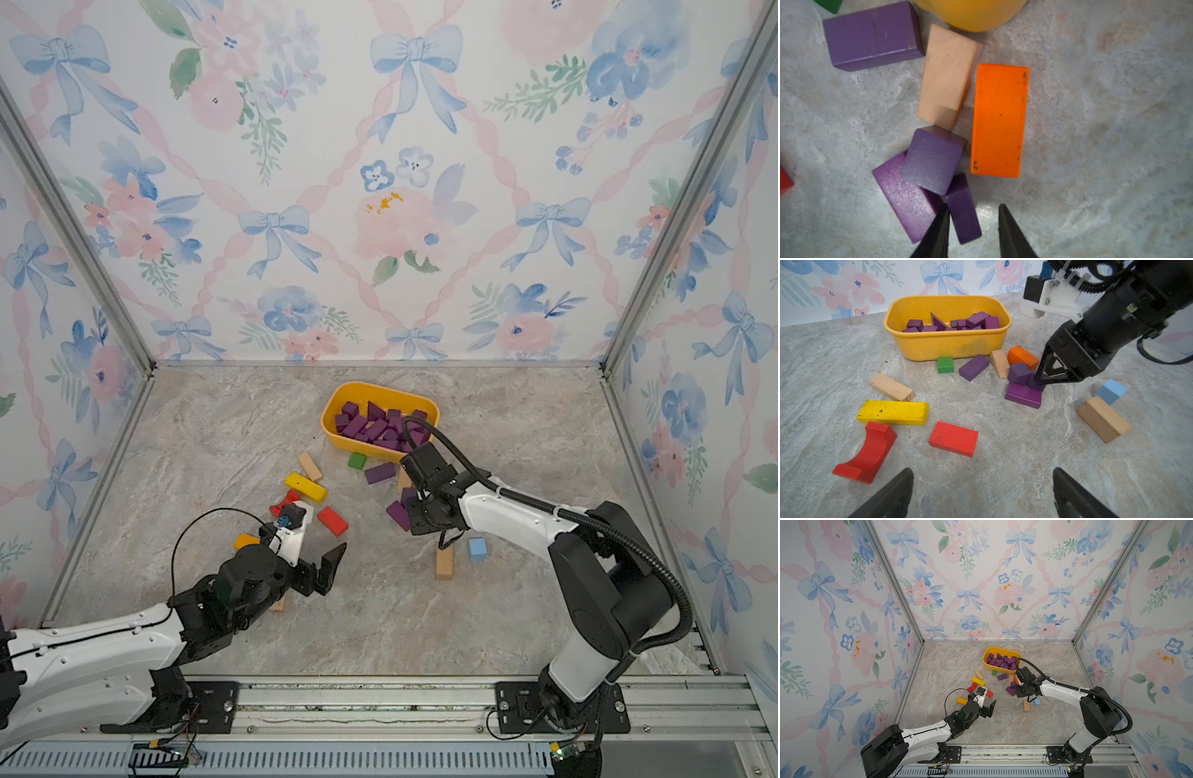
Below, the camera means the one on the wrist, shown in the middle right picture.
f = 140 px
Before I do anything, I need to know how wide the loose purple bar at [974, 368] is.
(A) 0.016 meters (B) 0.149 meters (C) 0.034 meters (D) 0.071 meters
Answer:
(C)
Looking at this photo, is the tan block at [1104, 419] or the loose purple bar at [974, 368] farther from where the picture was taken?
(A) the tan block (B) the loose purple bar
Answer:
(B)
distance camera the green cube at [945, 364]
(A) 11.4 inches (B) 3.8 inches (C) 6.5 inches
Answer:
(A)
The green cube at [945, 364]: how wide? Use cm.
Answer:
3.2 centimeters.
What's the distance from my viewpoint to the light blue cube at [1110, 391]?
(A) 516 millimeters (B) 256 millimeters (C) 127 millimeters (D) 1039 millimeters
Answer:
(B)
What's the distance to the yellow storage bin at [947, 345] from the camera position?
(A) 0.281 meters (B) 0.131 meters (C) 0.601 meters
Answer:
(A)
